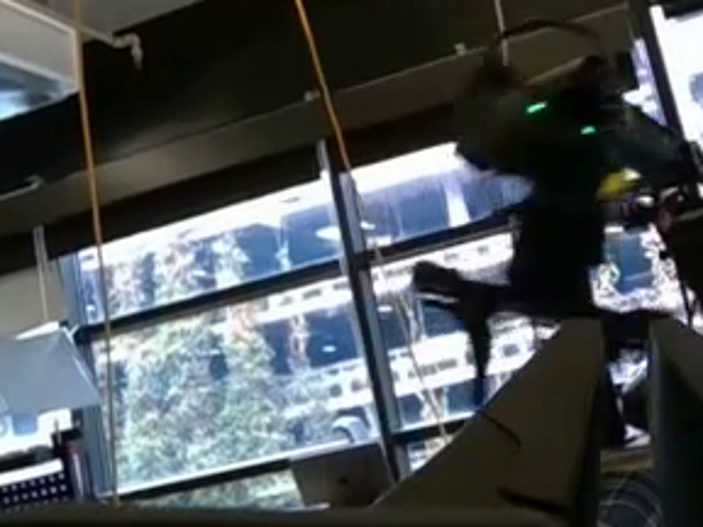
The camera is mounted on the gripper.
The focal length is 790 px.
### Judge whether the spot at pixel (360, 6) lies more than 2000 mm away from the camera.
Yes.

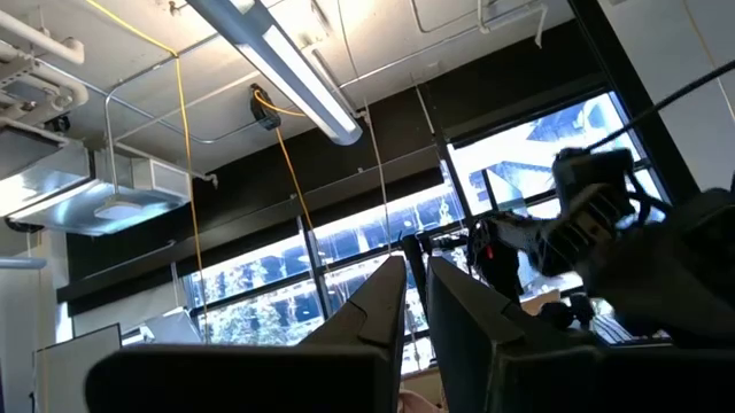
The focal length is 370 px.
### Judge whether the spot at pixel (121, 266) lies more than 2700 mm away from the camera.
Yes.

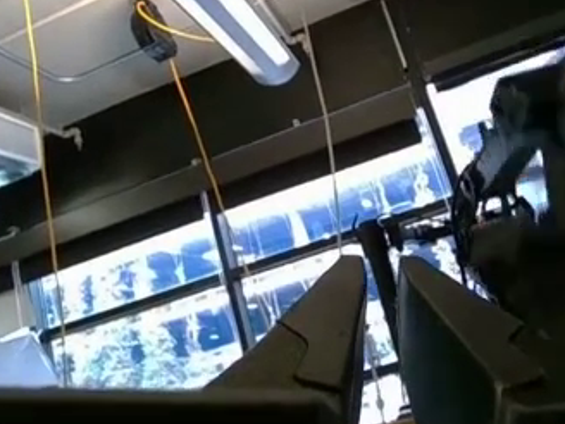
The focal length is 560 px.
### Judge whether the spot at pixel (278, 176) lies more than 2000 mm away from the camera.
Yes.

